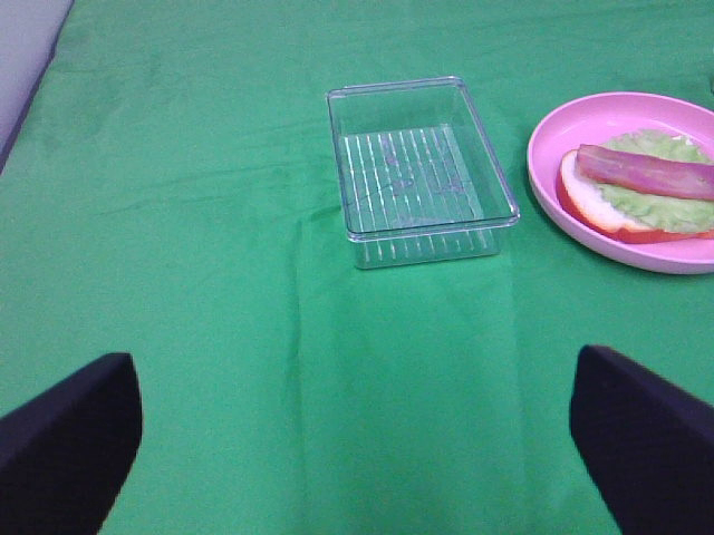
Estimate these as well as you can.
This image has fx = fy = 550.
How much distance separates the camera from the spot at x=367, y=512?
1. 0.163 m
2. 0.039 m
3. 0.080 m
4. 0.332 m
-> 4
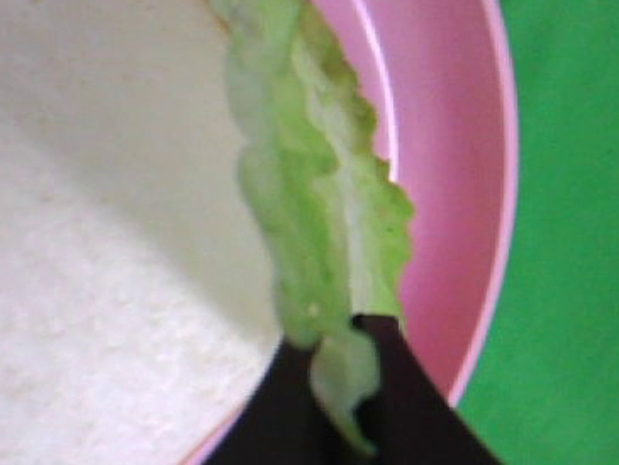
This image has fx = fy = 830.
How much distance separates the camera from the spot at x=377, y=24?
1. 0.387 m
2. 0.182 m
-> 2
